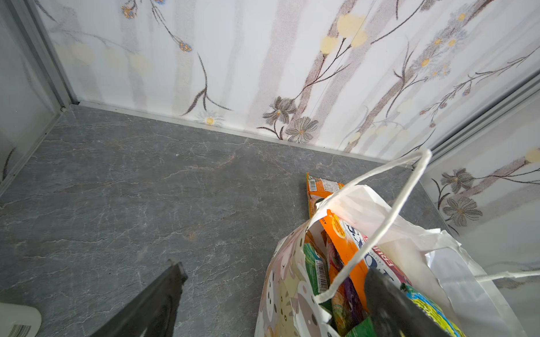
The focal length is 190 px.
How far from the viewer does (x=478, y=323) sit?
0.207 meters

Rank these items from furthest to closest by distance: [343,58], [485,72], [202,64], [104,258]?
[485,72] > [343,58] > [202,64] > [104,258]

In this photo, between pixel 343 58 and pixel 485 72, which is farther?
pixel 485 72

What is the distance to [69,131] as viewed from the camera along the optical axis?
398mm

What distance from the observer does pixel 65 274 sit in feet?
0.941

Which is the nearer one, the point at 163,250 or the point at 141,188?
the point at 163,250

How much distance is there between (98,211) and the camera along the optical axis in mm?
341

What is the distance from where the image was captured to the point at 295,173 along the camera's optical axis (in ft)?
1.811

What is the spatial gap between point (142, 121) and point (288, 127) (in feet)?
1.295

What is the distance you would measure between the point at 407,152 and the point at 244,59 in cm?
74.2

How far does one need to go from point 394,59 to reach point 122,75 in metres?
0.657

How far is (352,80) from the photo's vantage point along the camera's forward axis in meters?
0.520

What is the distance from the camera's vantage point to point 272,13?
383 mm

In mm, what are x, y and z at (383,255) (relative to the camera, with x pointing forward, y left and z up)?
(249, -147, -105)

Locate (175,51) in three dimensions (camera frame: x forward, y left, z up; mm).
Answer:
(413, 201, 235)

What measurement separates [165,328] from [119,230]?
1.090 ft

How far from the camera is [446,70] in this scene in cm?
53.0

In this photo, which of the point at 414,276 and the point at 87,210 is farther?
the point at 87,210

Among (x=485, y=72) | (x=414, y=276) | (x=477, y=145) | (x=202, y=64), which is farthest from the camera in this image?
(x=477, y=145)

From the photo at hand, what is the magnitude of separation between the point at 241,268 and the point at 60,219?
0.304 metres

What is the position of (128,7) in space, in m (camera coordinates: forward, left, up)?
(0.349, 0.254, 0.272)

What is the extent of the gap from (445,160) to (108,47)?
3.652ft

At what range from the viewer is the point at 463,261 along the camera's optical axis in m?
0.219
